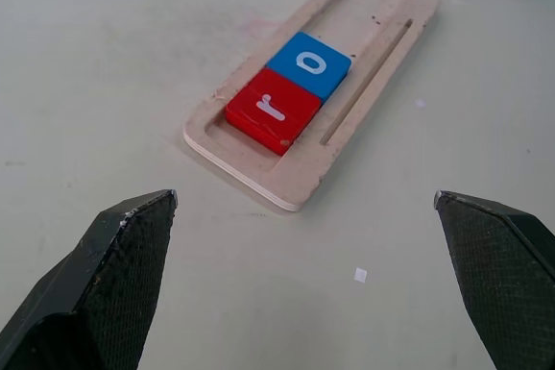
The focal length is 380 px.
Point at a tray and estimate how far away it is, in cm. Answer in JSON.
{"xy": [349, 78], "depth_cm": 18.5}
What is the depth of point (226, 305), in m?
0.131
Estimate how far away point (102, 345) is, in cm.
6.2
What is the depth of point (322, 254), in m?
0.147
